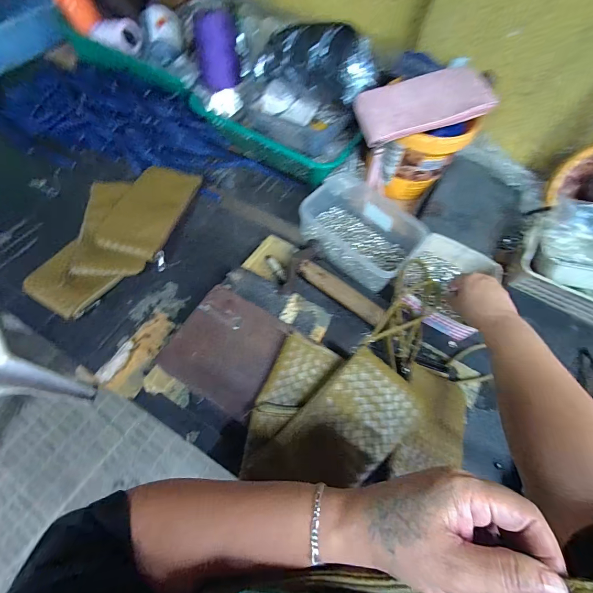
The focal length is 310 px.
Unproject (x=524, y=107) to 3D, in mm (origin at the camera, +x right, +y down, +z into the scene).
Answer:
(423, -351, 581)

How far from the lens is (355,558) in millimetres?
180

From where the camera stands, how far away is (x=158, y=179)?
581 mm

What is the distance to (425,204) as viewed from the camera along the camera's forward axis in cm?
62.1

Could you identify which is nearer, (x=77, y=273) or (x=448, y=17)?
(x=77, y=273)

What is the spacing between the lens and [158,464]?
109.0 cm

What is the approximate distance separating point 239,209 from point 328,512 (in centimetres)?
51.4

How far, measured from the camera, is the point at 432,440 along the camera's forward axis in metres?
0.385

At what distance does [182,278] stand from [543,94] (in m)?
0.711

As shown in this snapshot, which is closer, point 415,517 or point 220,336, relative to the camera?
point 415,517

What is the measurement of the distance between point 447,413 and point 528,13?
0.643 metres

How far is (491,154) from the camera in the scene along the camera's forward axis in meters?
0.628

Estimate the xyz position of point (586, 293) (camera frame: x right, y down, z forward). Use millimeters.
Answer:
(475, -6, 516)

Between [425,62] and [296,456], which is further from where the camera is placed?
[425,62]

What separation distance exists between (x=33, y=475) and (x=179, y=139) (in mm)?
1236

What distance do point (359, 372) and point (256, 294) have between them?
18.4 centimetres

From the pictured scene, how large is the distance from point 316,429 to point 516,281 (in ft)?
1.505

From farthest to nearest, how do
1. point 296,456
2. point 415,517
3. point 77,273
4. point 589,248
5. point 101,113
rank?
point 101,113
point 589,248
point 77,273
point 296,456
point 415,517

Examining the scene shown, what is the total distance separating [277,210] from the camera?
59.9 centimetres

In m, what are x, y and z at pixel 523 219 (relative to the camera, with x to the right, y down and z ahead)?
(0.442, -0.150, 0.611)

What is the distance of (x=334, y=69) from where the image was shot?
519mm

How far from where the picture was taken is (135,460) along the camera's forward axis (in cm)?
109.3

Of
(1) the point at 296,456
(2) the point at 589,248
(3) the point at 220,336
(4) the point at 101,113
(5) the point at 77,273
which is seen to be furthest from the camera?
(4) the point at 101,113
